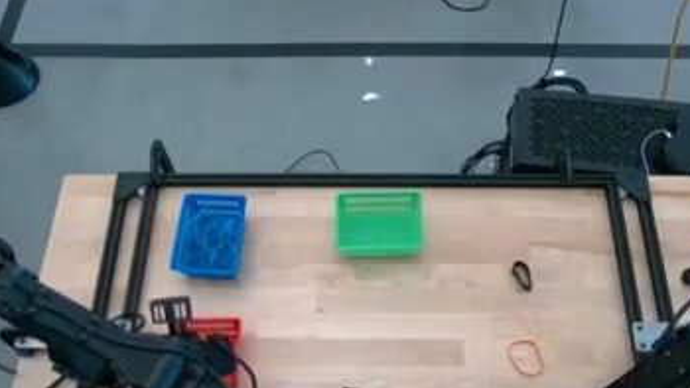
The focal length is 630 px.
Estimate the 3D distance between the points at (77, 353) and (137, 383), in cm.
23.3
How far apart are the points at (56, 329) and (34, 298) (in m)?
0.040
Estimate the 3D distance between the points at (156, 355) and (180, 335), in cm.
18.3
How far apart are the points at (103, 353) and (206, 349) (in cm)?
18.5
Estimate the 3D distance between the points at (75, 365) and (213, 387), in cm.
22.3
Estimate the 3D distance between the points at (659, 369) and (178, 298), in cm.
62.4
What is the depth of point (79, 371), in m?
0.886
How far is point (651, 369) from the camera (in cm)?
68.4
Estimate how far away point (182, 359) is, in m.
0.736
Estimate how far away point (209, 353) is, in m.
0.874
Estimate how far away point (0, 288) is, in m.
0.657
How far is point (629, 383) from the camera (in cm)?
69.9
